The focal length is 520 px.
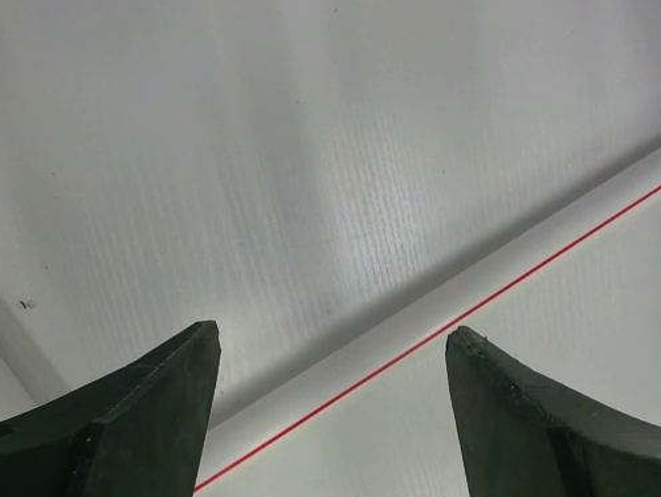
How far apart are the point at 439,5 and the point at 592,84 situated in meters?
0.10

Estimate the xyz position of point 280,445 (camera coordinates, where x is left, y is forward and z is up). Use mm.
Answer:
(26, 260, -101)

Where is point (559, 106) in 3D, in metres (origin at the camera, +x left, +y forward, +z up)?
(-0.124, 0.284, 0.077)

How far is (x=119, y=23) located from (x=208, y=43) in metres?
0.04

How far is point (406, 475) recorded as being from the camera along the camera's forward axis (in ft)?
0.93

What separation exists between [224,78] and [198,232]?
6.9cm

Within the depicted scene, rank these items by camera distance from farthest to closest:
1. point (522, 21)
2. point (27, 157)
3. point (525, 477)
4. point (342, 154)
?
1. point (522, 21)
2. point (342, 154)
3. point (27, 157)
4. point (525, 477)

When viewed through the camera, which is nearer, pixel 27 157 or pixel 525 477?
pixel 525 477

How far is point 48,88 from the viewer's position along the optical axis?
211mm

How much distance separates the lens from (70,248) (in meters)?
0.22

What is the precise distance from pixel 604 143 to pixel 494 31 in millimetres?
93

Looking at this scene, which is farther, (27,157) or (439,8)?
(439,8)

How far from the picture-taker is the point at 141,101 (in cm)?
22.2

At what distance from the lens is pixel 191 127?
229mm

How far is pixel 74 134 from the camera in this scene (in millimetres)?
215

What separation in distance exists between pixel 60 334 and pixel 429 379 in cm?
18.6

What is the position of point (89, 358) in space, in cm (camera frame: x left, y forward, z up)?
(10.8, 22.7, -4.9)

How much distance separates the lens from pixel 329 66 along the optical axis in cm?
24.4

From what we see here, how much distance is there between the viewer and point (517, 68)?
27.4 centimetres

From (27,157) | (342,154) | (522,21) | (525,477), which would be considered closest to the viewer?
(525,477)

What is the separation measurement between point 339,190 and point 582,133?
0.477 feet

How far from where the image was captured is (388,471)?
0.28 metres

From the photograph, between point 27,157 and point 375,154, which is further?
point 375,154
